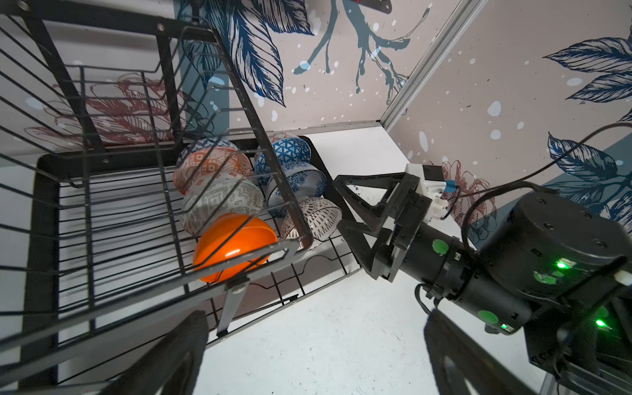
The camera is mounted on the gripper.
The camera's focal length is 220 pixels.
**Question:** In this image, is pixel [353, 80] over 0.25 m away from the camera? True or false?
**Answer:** true

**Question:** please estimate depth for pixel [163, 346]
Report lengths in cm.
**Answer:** 7.2 cm

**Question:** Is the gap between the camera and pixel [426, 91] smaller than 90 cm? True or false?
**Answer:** true

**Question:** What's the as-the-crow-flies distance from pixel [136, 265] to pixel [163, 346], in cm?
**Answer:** 32.2 cm

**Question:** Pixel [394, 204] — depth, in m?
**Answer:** 0.211 m

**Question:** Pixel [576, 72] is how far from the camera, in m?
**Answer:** 0.452 m

